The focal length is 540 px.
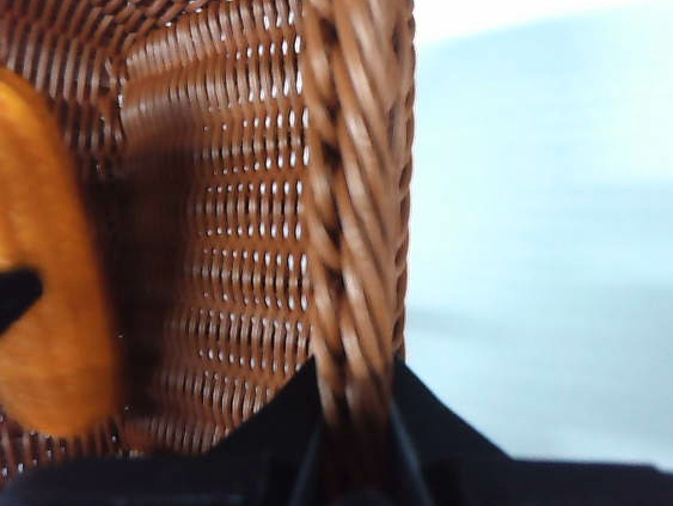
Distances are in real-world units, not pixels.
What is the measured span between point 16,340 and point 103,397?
0.129 feet

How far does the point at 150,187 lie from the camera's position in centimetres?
22.5

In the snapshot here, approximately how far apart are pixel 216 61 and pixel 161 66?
3.2 cm

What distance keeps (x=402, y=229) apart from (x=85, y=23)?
186 millimetres

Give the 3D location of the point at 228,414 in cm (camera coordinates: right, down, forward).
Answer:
(-3.9, 5.8, 19.6)

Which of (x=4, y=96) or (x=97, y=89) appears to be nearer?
(x=4, y=96)

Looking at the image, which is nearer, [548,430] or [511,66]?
[548,430]

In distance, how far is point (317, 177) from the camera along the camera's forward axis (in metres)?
0.094

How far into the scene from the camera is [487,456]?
3.13 inches

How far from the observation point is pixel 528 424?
0.253 meters

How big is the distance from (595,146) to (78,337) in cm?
25.3

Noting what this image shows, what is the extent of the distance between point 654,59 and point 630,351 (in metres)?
0.149

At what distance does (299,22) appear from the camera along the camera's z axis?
0.174 m

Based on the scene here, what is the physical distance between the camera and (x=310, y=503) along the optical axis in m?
0.079

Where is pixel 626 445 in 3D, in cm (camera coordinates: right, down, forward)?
(12.5, 8.3, 23.0)

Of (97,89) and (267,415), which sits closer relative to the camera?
(267,415)

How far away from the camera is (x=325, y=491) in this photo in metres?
0.094

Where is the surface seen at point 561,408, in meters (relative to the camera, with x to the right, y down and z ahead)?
(0.104, 0.072, 0.248)

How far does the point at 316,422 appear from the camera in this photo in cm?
9.1

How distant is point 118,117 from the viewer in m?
0.235

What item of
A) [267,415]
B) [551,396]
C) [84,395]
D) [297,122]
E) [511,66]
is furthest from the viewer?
[511,66]

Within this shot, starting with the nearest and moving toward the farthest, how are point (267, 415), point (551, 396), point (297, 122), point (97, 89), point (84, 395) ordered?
point (267, 415) < point (297, 122) < point (84, 395) < point (97, 89) < point (551, 396)

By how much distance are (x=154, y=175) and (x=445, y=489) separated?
193 millimetres
